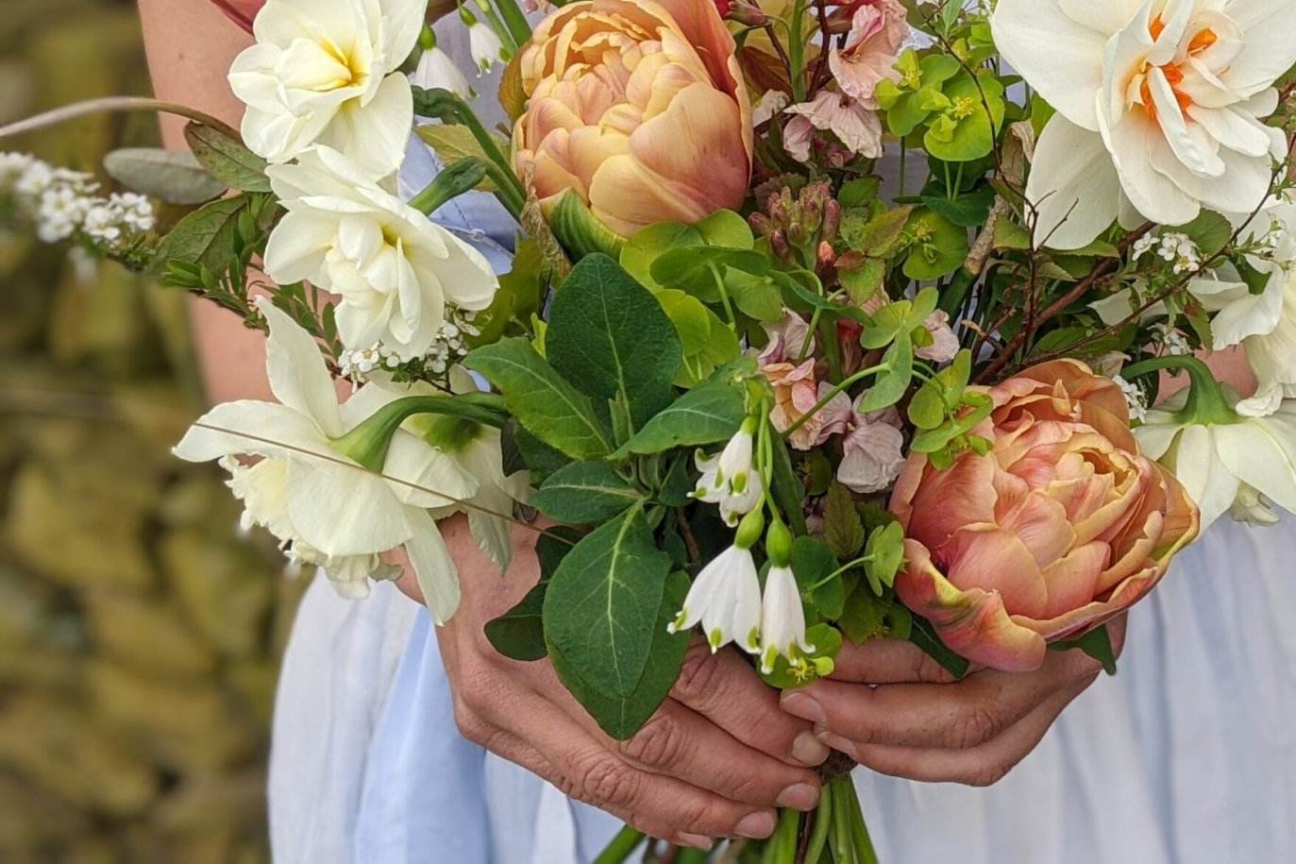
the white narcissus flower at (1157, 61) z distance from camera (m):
0.73
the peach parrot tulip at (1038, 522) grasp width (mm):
79
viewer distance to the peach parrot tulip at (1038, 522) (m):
0.75
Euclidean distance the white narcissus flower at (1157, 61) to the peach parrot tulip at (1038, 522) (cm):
12
